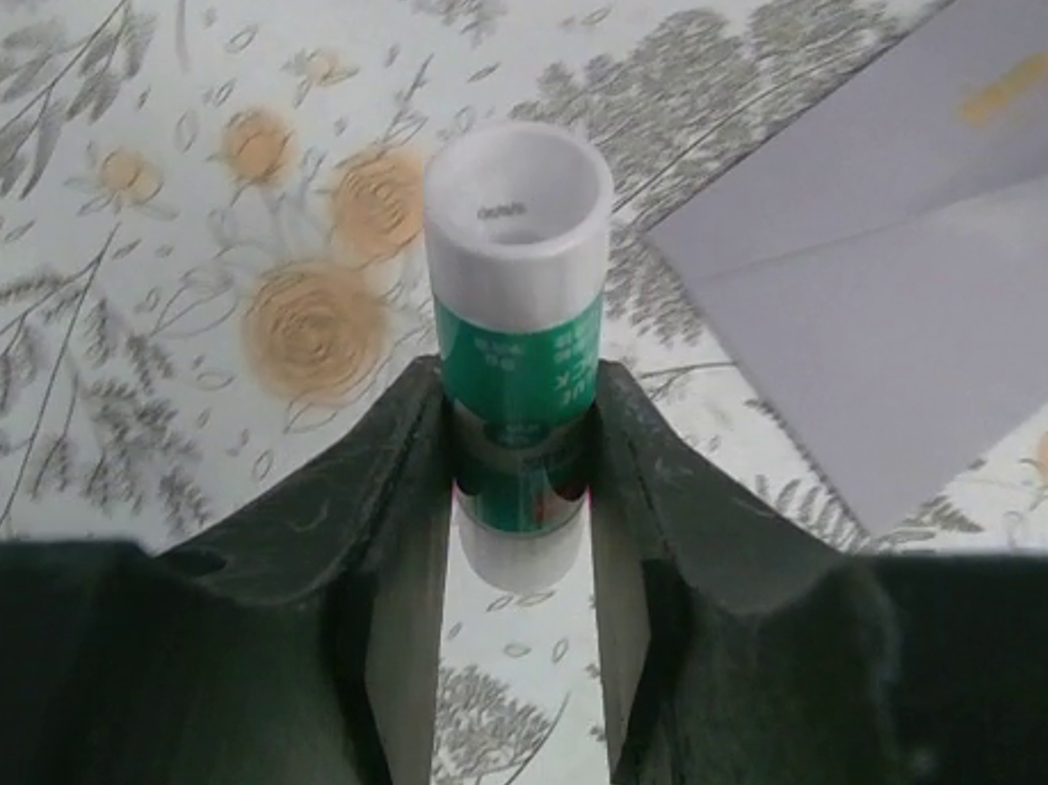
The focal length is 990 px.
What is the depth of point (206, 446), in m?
0.275
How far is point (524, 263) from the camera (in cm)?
9.6
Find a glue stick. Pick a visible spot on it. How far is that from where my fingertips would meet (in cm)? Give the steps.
Where the fingertips would meet: at (522, 381), depth ~ 14.9 cm
Glue stick: at (514, 179), depth ~ 9.8 cm
Forward = object depth - fingertip depth = 9.8 - 14.9 = -5.1 cm
Right of the fingertips ~ 0.0 cm
Down from the fingertips ~ -2.6 cm
Straight-line distance = sqrt(forward**2 + right**2 + down**2) = sqrt((-5.1)**2 + 0.0**2 + (-2.6)**2) = 5.7 cm
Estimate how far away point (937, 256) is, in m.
0.284
